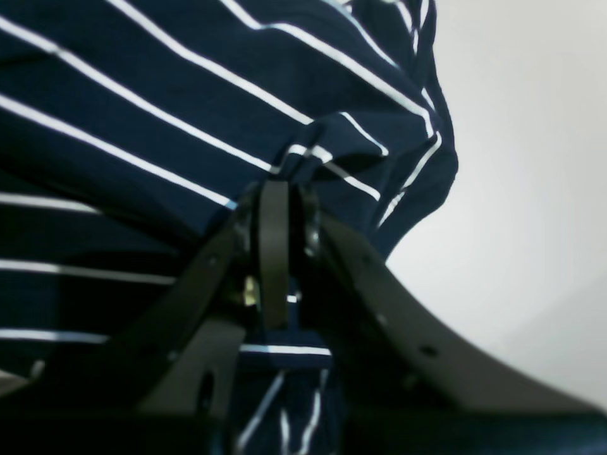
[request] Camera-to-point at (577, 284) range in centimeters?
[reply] 25.1 centimetres
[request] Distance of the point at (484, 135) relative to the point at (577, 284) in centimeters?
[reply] 14.0 centimetres
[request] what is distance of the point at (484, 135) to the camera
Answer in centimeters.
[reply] 21.1 centimetres
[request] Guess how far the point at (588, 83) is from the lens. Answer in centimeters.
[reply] 23.0 centimetres
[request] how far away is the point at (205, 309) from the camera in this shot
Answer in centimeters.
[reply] 6.9 centimetres
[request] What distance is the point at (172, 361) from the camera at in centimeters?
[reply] 5.6 centimetres
